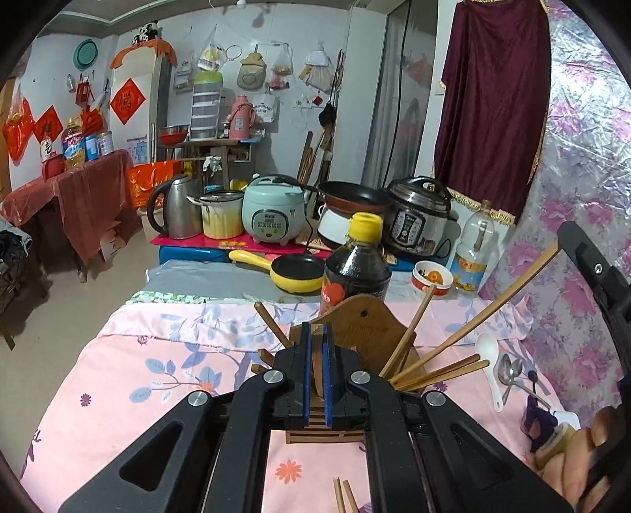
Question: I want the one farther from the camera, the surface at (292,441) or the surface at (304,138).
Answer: Between the surface at (292,441) and the surface at (304,138), the object deeper in the scene is the surface at (304,138).

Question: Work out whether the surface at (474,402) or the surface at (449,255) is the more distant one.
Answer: Of the pair the surface at (474,402) and the surface at (449,255), the one farther out is the surface at (449,255).

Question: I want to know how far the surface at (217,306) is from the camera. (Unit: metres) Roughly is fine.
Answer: The depth of the surface at (217,306) is 0.47 metres.

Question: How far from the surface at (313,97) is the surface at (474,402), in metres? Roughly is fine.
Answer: The 3D distance between the surface at (474,402) and the surface at (313,97) comes to 2.29 metres.

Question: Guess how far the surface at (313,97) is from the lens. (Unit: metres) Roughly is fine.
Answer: The camera depth at the surface at (313,97) is 1.75 metres.

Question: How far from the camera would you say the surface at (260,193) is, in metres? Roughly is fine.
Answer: The camera sees the surface at (260,193) at a depth of 0.71 metres.

